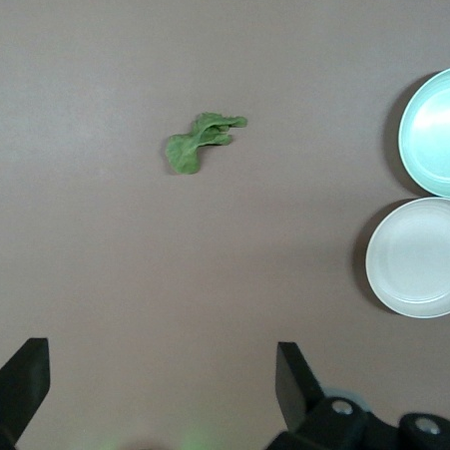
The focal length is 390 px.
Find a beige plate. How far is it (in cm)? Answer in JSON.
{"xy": [428, 256], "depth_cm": 62.5}
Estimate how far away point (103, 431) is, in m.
0.70
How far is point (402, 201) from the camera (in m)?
0.62
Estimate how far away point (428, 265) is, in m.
0.63
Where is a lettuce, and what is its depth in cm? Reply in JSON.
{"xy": [203, 141], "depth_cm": 58.5}
